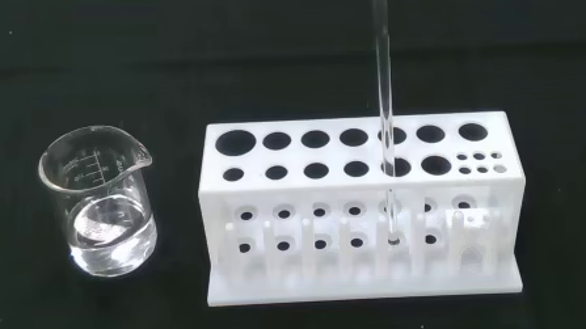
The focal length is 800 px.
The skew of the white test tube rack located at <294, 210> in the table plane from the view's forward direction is 86°.
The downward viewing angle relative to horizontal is 46°.
